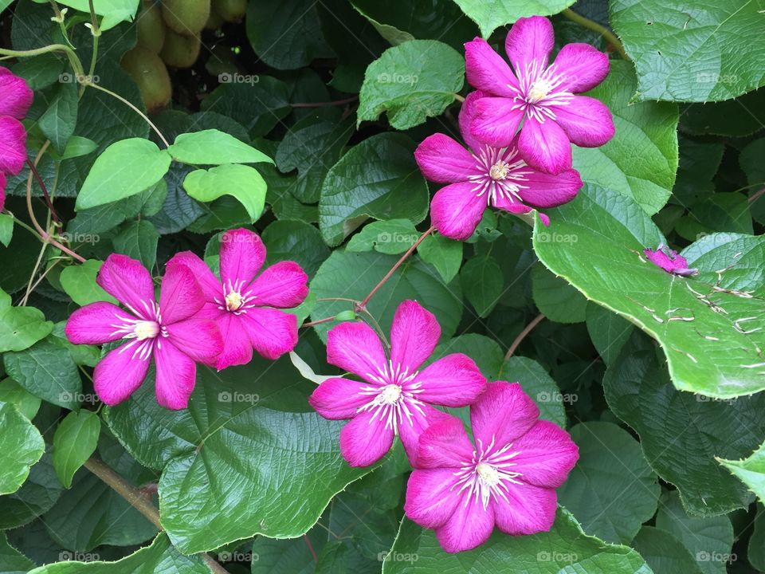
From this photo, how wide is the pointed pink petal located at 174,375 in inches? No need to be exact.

roughly 1 inch

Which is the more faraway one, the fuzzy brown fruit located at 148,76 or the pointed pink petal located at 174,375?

the fuzzy brown fruit

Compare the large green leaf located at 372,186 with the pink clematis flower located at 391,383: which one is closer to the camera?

the pink clematis flower

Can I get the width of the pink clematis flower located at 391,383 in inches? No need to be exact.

roughly 4 inches

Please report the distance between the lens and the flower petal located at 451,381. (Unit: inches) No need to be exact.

roughly 27 inches

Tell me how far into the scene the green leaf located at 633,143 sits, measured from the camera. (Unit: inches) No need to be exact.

roughly 31 inches

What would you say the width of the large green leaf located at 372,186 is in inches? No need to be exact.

roughly 3 inches

